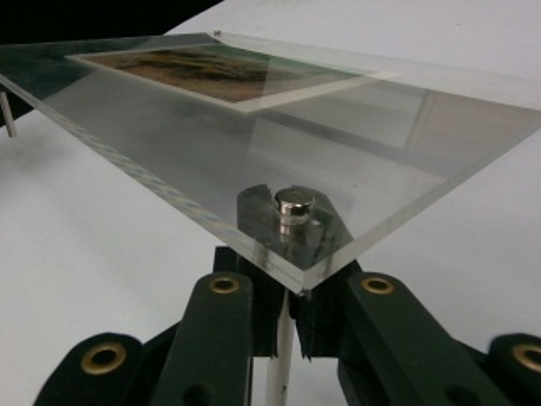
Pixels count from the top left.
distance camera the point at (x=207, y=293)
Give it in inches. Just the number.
2.7
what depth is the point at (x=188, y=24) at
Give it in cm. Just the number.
47.9
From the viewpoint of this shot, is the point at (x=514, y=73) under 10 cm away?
no
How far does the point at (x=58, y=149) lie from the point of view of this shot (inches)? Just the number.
11.8
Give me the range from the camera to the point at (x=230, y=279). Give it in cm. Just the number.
7.4
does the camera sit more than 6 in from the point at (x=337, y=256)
no
